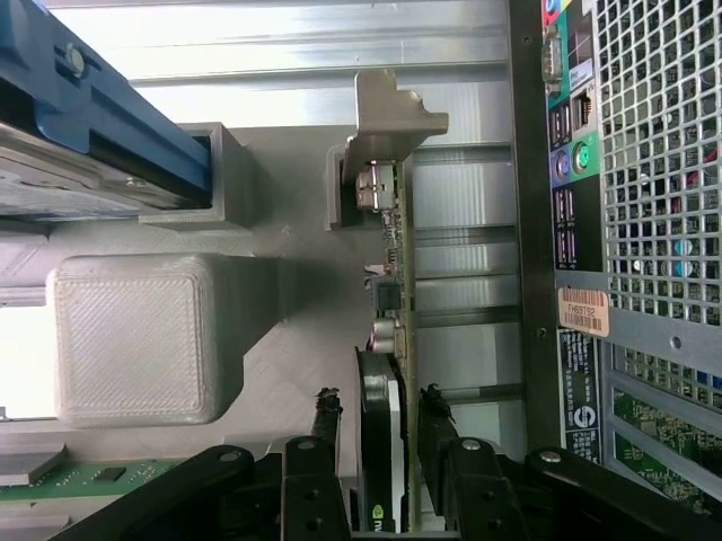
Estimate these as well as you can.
From the silver bracket seen at [384, 118], how far is the surface at [674, 89], in inches?
=> About 3.7 inches
From the surface at [588, 26], how far is the surface at [24, 140], in inches?
=> About 7.1 inches
From the surface at [621, 55], how far is the surface at [663, 247], in inches?
=> About 2.6 inches
From the surface at [720, 195], how far is the surface at [442, 278], in inches?
=> About 4.8 inches
